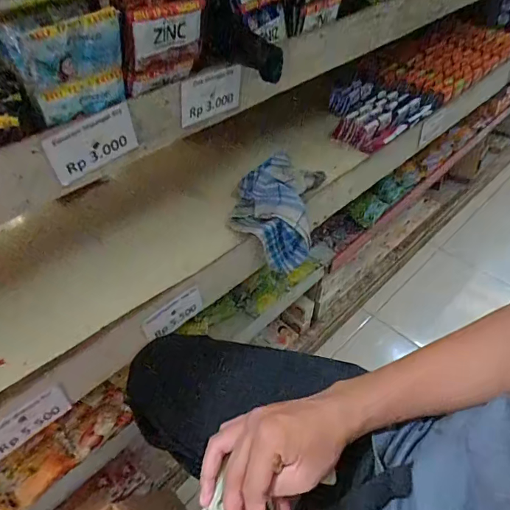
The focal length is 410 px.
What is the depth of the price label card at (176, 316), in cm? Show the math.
Edge pixels: (145, 335), (200, 295)
Real size: about 10.2 cm
Size in the image = sqrt((200 - 145)^2 + (335 - 295)^2) = 68 px
Distance = focal length * real size / size in the image = 410 * 10.2 / 68 = 61.5 cm
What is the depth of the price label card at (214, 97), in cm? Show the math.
Edge pixels: (239, 66), (182, 127)
Real size: about 10.8 cm
Size in the image = sqrt((239 - 182)^2 + (127 - 66)^2) = 83 px
Distance = focal length * real size / size in the image = 410 * 10.8 / 83 = 53.3 cm
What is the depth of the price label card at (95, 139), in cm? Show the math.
Edge pixels: (50, 166), (132, 120)
Real size: about 10.1 cm
Size in the image = sqrt((132 - 50)^2 + (166 - 120)^2) = 94 px
Distance = focal length * real size / size in the image = 410 * 10.1 / 94 = 44.1 cm
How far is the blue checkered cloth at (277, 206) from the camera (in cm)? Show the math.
Edge pixels: (291, 161), (266, 260)
Real size: about 18.2 cm
Size in the image = sqrt((291 - 266)^2 + (260 - 161)^2) = 102 px
Distance = focal length * real size / size in the image = 410 * 18.2 / 102 = 73.2 cm
